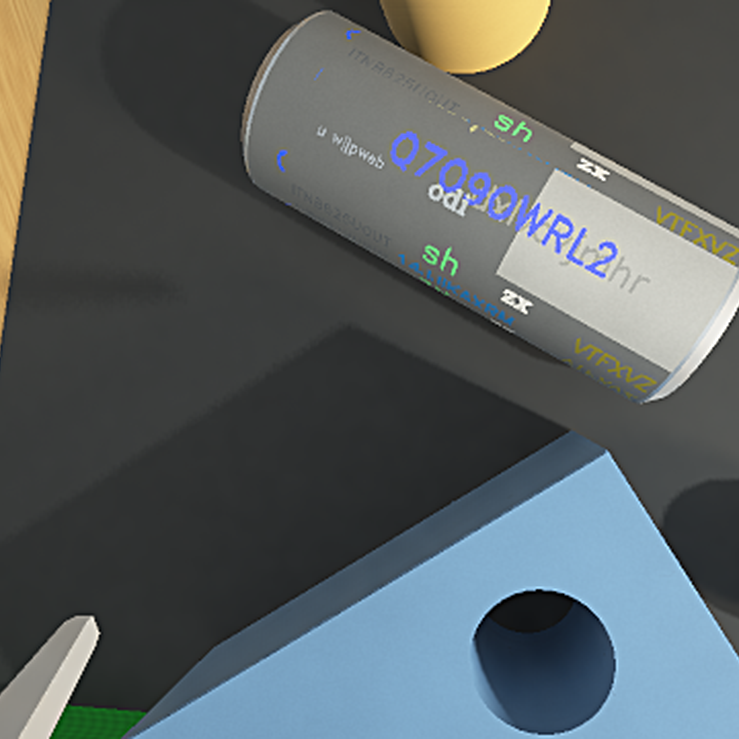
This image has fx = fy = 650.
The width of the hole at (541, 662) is 3.3 cm.
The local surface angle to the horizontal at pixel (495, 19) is 87 degrees.
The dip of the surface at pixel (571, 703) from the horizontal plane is 90 degrees.
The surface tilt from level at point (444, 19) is 87 degrees.
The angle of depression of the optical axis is 80 degrees.
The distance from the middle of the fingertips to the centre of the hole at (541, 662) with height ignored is 3.4 cm.
